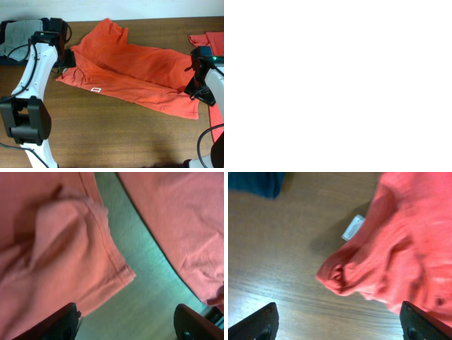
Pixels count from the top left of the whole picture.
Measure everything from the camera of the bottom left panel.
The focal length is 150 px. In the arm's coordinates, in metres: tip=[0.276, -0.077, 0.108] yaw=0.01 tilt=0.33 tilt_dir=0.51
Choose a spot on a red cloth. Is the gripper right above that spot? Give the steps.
Red cloth: at (201, 227)
Where the gripper would land: (100, 259)
Offset right in the image ≈ 0.157 m
Offset up in the image ≈ 0.038 m
Image right, in the arm's axes = (cos(yaw), sin(yaw)) = (cos(0.01), sin(0.01)) = (1.000, 0.010)
Image up, in the arm's axes = (-sin(yaw), cos(yaw)) = (-0.010, 1.000)
Move = offset right · image right + offset up · image up = 0.157 · (1.000, 0.010) + 0.038 · (-0.010, 1.000) = (0.157, 0.040) m
Target = tip + move = (0.276, -0.077) + (0.157, 0.040) = (0.433, -0.037) m
Distance to move = √(0.157² + 0.040²) = 0.162 m
Lined up (within 0.02 m)? 0.162 ≥ 0.02, so no
